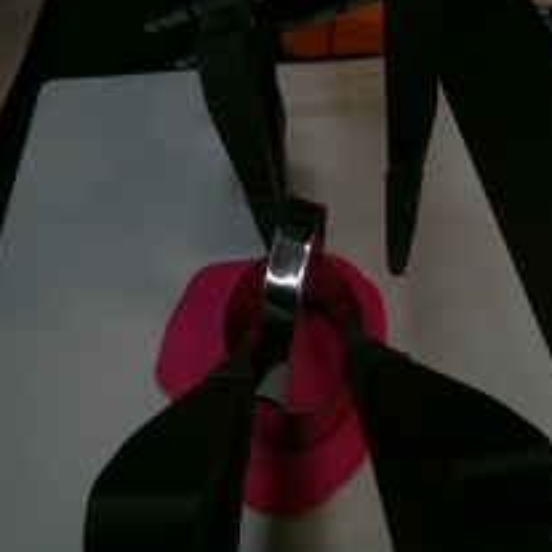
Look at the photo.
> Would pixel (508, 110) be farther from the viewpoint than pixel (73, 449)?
yes
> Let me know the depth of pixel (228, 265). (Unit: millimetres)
208 mm
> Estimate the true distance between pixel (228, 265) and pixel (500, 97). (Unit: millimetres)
207 mm
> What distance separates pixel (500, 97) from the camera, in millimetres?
276 mm
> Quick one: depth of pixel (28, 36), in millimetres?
307 mm
